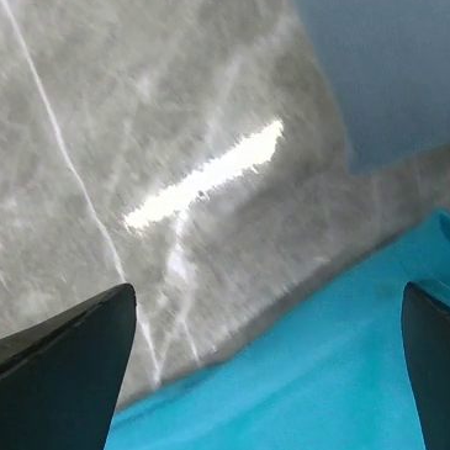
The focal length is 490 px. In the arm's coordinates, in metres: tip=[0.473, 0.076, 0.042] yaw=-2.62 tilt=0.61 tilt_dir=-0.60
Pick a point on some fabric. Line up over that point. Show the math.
Fabric: pixel (291, 439)
Where the gripper would land: (290, 268)
Gap right in the image ≈ 0.000 m
Gap up in the image ≈ -0.076 m
Image right, in the arm's axes = (cos(yaw), sin(yaw)) = (cos(-2.62), sin(-2.62)) = (-0.867, -0.498)
Image up, in the arm's axes = (-sin(yaw), cos(yaw)) = (0.498, -0.867)
Move = gap right · image right + gap up · image up = 0.000 · (-0.867, -0.498) + (-0.076) · (0.498, -0.867) = (-0.038, 0.066) m
New position = tip + move = (0.473, 0.076) + (-0.038, 0.066) = (0.435, 0.142) m
Length of the move = √((-0.038)² + 0.066²) = 0.076 m
Lined up already (within 0.02 m)? 0.076 ≥ 0.02, so no
